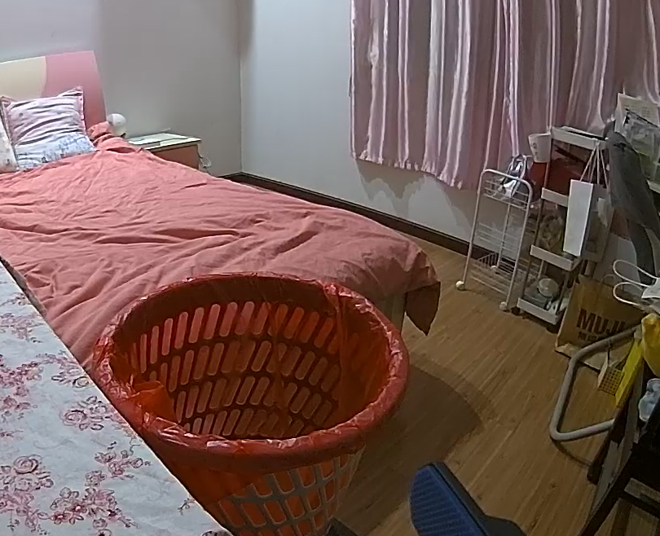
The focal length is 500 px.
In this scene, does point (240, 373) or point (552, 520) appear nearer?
point (240, 373)

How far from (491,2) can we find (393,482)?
7.074 feet

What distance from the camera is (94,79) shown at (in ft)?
7.79

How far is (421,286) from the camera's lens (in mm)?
1422

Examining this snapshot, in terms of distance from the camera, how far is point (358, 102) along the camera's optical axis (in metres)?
2.75

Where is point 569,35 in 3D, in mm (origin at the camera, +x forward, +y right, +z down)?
(1935, 1144, -1059)

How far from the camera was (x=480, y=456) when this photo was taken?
4.267 feet

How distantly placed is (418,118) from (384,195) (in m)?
0.53

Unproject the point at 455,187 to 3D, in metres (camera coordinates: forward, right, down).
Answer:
(2.485, 0.648, -0.409)

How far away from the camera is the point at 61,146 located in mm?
2126

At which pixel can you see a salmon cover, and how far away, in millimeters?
(142, 230), 1343 millimeters

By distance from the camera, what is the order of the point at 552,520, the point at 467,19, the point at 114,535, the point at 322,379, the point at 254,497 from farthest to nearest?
the point at 467,19 > the point at 552,520 > the point at 322,379 > the point at 254,497 > the point at 114,535

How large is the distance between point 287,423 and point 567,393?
1.33m

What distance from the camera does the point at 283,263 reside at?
1.16 metres

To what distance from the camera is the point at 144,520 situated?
23.5cm

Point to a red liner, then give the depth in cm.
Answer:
(256, 384), 58.3 cm

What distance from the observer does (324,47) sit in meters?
2.86

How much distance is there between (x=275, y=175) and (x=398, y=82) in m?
1.17

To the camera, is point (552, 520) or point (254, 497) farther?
point (552, 520)
